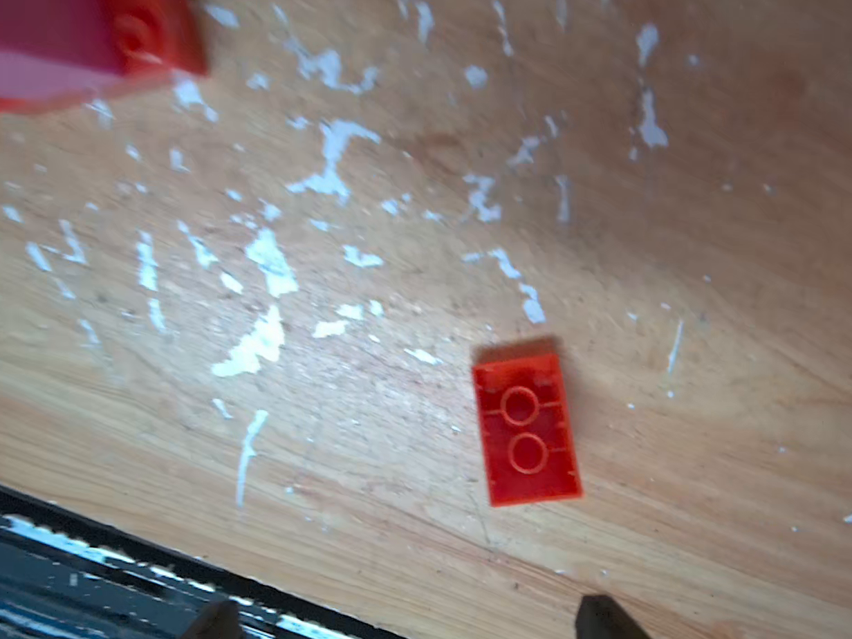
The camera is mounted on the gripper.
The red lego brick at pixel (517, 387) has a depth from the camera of 17.2 cm.
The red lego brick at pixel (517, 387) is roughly 3.2 cm across.
